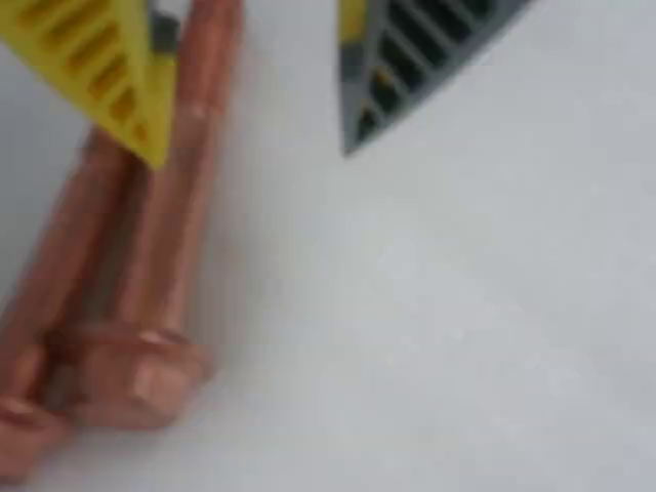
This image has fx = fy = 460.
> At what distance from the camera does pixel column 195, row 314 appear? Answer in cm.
16.0
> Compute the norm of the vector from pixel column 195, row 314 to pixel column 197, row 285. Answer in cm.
1.0
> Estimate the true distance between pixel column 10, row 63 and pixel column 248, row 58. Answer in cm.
7.1
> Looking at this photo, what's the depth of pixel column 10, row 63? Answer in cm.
13.9
